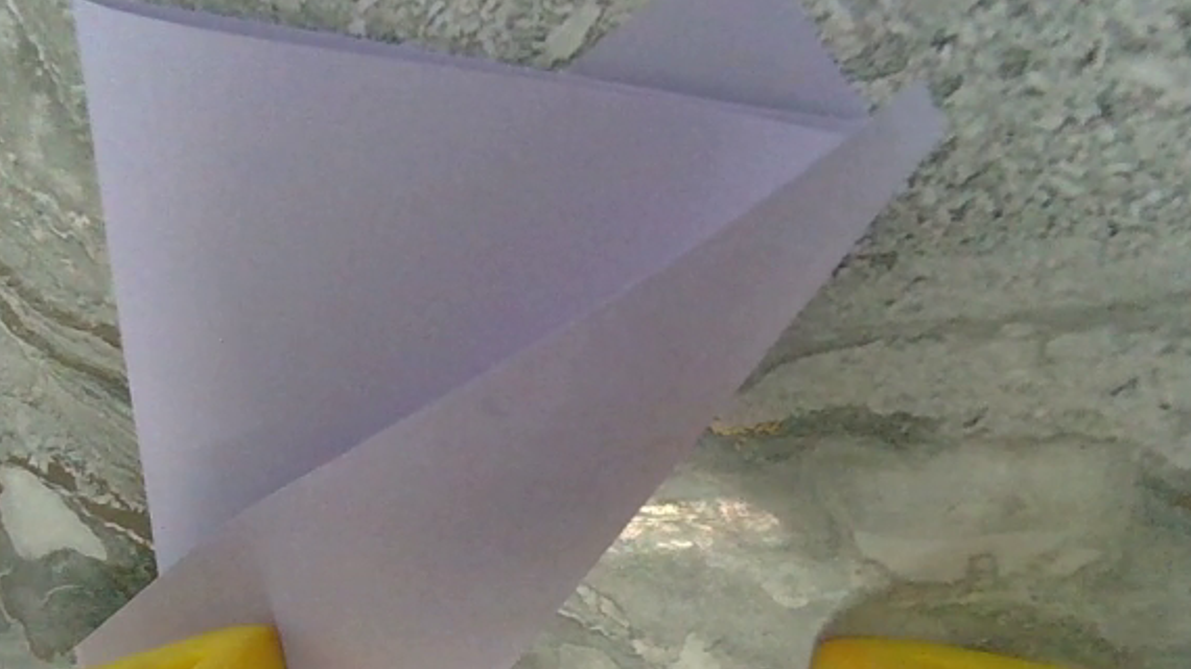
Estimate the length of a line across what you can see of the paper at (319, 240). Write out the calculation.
Physical size: about 7.8 cm
Endpoints: (80, 44), (641, 504)
Size in the image = sqrt((641 - 80)^2 + (504 - 44)^2) = 725 px
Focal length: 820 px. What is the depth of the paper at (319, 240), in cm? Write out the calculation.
Depth = focal length * physical size / size in the image = 820 * 7.8 / 725 = 8.8 cm
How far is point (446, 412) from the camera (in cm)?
8.3
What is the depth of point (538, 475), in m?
0.082
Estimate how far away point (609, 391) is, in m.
0.078
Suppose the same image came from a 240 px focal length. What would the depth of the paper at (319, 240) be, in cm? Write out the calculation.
Depth = focal length * physical size / size in the image = 240 * 7.8 / 725 = 2.6 cm
